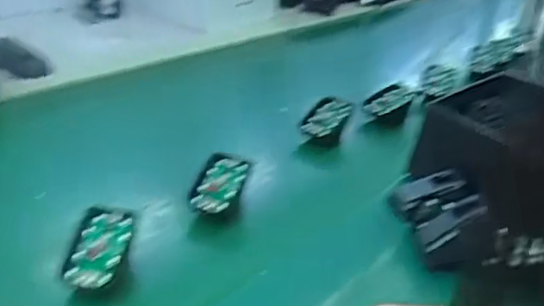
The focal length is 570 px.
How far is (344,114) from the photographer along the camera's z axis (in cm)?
69.3

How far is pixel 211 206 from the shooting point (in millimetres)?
499

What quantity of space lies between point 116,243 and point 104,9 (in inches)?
24.88

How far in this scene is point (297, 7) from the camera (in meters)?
1.168

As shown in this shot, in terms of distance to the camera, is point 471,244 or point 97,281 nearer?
point 97,281

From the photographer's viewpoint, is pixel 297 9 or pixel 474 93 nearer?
pixel 474 93

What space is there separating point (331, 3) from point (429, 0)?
14.81 inches

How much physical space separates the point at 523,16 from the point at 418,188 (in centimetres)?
155.2

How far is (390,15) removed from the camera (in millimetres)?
1348

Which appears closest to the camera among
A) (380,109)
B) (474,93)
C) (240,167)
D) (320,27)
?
(240,167)

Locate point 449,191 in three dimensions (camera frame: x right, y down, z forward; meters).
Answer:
(0.168, 0.037, 0.552)

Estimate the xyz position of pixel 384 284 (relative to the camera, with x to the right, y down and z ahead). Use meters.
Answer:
(0.095, 0.111, 0.485)

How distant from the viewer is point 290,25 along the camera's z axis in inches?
43.70

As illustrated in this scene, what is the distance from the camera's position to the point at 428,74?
0.880 meters

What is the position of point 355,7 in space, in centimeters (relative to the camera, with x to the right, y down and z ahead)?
(18.7, -32.6, 130.2)

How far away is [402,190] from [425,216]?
0.037 m

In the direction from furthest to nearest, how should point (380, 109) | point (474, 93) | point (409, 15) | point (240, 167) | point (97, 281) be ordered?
point (409, 15) → point (380, 109) → point (474, 93) → point (240, 167) → point (97, 281)

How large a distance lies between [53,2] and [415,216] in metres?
0.695

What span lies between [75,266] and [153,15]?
796mm

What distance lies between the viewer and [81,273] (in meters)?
0.407

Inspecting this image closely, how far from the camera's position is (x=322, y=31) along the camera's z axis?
109.2 centimetres

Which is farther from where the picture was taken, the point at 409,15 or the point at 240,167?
the point at 409,15

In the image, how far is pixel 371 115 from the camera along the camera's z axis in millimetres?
736
